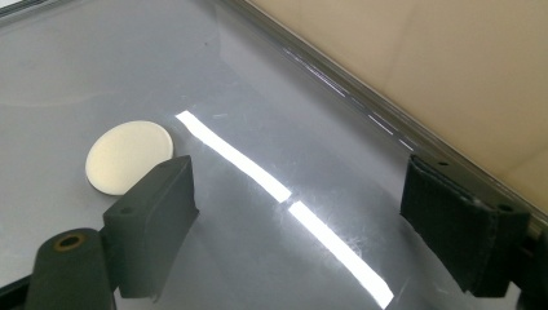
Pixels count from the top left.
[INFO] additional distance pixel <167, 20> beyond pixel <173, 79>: 1.0 inches
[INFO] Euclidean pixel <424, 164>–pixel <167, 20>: 6.4 inches
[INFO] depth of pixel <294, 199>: 4.3 inches
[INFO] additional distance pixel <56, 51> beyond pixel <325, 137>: 1.3 inches
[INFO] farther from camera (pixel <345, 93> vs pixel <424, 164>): pixel <345, 93>
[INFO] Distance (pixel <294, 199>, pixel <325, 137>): 1.3 inches
